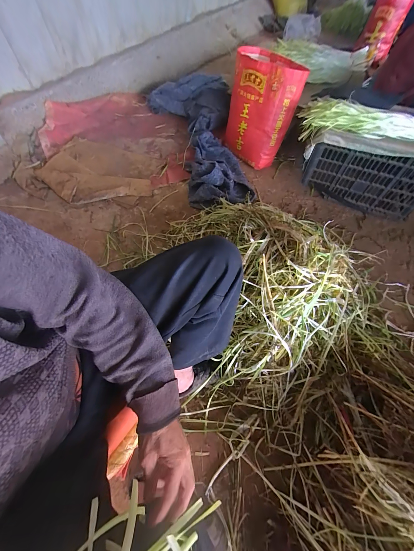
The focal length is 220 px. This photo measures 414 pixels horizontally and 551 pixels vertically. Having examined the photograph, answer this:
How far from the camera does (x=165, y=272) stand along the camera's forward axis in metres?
0.38

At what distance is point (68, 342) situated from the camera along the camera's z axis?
0.33 metres

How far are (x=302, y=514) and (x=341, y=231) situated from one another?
95.6cm

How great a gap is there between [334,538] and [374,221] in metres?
1.12

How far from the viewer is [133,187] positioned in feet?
3.39

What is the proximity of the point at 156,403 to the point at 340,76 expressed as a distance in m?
2.13

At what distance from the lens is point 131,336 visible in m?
0.34

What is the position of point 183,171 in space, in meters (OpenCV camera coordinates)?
(-0.120, -0.526, 1.109)

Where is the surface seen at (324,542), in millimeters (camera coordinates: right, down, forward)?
(234, 531, 434)

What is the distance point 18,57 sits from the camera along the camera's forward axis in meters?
1.11

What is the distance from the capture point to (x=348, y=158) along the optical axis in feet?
3.02

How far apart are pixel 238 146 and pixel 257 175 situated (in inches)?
7.14

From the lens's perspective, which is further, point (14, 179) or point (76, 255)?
point (14, 179)

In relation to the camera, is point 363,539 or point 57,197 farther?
point 57,197

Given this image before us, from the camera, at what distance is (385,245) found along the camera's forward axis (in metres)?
0.96

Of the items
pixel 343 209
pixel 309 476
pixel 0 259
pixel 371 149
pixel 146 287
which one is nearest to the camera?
pixel 0 259

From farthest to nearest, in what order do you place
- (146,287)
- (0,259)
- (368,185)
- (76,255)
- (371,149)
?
1. (368,185)
2. (371,149)
3. (146,287)
4. (76,255)
5. (0,259)

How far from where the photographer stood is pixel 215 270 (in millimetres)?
364

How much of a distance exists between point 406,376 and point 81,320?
780 millimetres

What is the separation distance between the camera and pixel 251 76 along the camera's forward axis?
0.97 m

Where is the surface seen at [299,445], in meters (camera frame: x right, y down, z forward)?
(0.241, 0.440, 0.567)

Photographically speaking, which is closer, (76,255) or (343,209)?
(76,255)

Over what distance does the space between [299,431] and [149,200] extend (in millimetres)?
1036
